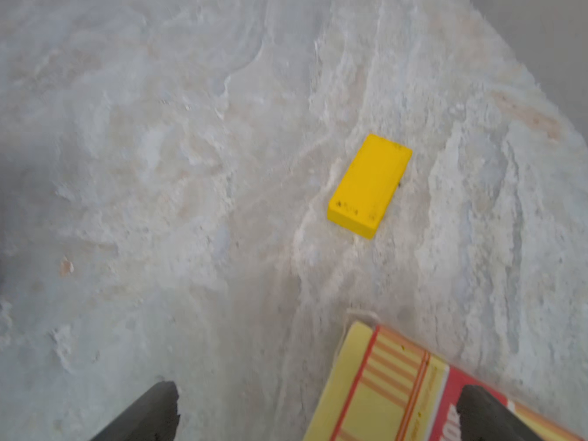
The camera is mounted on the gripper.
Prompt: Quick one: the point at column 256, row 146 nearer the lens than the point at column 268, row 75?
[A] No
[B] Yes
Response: [B]

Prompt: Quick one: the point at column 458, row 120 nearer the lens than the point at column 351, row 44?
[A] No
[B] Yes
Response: [B]

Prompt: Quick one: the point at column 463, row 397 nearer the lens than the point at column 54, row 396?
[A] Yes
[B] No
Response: [A]

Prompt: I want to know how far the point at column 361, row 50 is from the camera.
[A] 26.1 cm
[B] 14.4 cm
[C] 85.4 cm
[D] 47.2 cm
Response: [A]

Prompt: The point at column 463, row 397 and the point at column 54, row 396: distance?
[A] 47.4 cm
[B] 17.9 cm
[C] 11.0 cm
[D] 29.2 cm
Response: [B]

